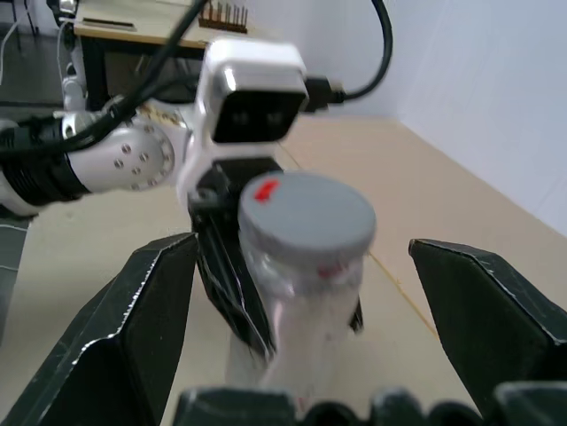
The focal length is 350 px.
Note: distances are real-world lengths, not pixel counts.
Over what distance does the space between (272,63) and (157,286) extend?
113 mm

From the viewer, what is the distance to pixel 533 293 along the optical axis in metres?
0.07

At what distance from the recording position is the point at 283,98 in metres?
0.15

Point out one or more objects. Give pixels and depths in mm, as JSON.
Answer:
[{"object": "lid", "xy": [306, 216], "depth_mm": 118}]

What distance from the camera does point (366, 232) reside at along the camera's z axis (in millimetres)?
115

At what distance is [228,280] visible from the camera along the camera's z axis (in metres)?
0.13

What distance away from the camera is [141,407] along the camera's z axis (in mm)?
64

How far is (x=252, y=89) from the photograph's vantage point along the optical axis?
143mm

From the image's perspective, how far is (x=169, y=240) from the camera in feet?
0.29

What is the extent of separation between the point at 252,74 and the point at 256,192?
49mm

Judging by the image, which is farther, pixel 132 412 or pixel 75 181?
pixel 75 181

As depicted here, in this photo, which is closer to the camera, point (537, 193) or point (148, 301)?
point (148, 301)

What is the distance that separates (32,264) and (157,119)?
0.22 meters

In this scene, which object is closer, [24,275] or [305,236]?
[305,236]

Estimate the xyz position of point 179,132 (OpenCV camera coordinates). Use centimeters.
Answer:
(-6.7, -5.4, 23.4)

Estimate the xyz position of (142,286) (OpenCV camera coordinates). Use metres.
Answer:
(-0.026, 0.014, 0.066)

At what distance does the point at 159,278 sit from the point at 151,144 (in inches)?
7.03

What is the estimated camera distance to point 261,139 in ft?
0.56
